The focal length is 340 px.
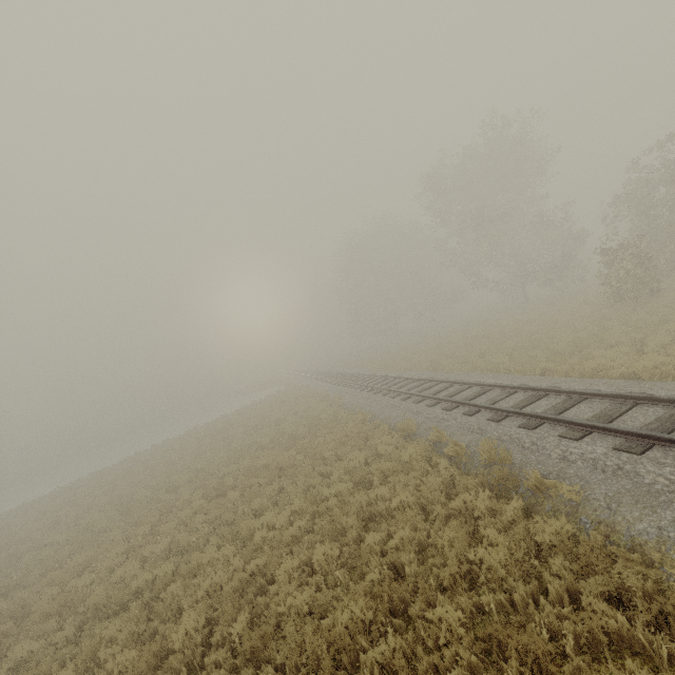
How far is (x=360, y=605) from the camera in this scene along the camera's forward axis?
210 inches

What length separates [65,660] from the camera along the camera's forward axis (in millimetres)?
7566

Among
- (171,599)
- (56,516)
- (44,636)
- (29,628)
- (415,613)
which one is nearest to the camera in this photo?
(415,613)

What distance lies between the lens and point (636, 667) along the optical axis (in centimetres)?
357

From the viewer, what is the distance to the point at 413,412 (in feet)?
45.3

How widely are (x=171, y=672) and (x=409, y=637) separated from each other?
4404 millimetres

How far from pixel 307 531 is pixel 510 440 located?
19.3ft

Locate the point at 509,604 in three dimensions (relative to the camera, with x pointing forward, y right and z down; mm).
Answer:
(5086, 2599, 4029)

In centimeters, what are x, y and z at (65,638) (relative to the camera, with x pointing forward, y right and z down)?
(820, -660, 732)

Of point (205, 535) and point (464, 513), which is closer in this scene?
point (464, 513)

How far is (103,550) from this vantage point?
12.8 meters

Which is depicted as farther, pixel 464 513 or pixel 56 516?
pixel 56 516

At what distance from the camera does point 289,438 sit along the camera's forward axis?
1741cm

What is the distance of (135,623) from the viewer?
7.81m

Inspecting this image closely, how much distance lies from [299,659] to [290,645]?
228 millimetres

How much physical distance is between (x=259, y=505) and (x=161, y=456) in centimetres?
2161

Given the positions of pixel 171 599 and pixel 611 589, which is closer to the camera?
pixel 611 589

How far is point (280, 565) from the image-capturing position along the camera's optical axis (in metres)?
7.70

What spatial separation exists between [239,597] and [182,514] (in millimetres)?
7092

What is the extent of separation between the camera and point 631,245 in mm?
16422

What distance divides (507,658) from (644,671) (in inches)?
58.7

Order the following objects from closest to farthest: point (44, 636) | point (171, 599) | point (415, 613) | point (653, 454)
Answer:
1. point (415, 613)
2. point (653, 454)
3. point (171, 599)
4. point (44, 636)
